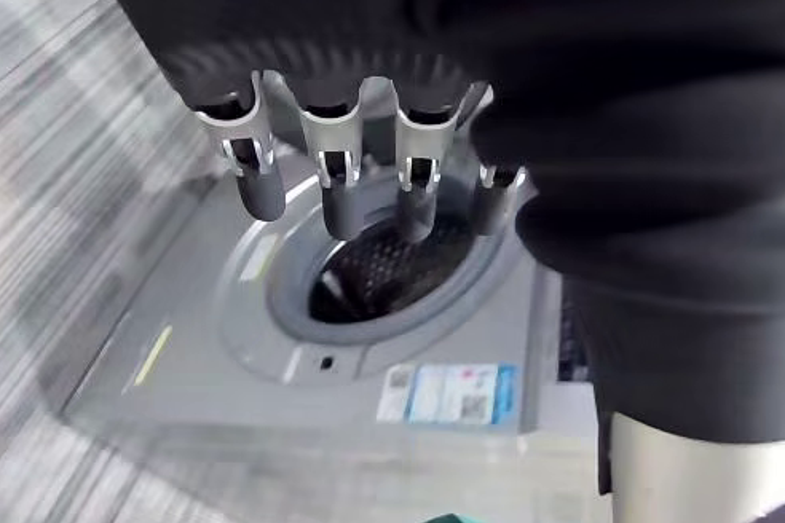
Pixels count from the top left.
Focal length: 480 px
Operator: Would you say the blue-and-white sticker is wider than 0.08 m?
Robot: No
